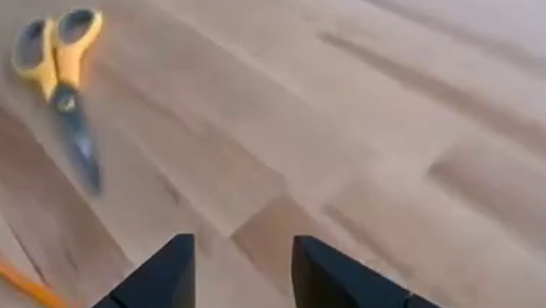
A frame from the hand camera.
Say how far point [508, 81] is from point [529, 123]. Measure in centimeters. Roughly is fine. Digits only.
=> 3
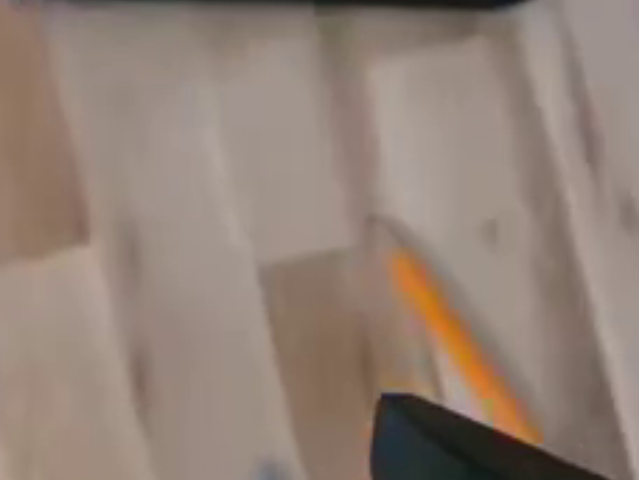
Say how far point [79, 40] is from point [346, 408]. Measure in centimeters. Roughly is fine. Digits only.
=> 13
